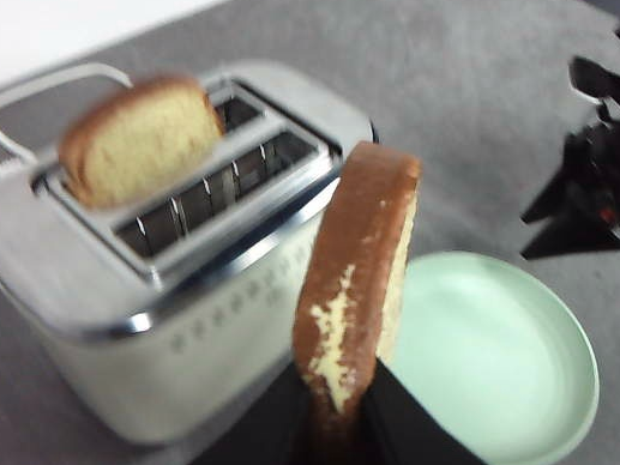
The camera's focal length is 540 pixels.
1. Need depth of the spot at pixel (44, 8) from the camera. Roughly is fine.
68 cm
2. Judging from the image, how far is the spot at pixel (29, 192) from the spot at pixel (325, 109)? Roughly is fine.
20 cm
3. Between the spot at pixel (29, 192) and the spot at pixel (8, 154), how much farther out is the latter? Roughly is fine.
26 cm
4. How much farther into the scene does the spot at pixel (471, 94) lie than the spot at pixel (360, 446)? Roughly is fine.
64 cm
5. Does the spot at pixel (325, 109) lie beyond 20 cm of the camera?
yes
6. how about the spot at pixel (566, 92), is it farther than 100 cm from the camera
no
7. If you stretched a string from the spot at pixel (566, 92) straight to the spot at pixel (360, 446), how long would it be? Roughly is fine.
78 cm
8. What distance is there between the spot at pixel (8, 154) and the spot at pixel (471, 94)? Roughly is fine.
56 cm
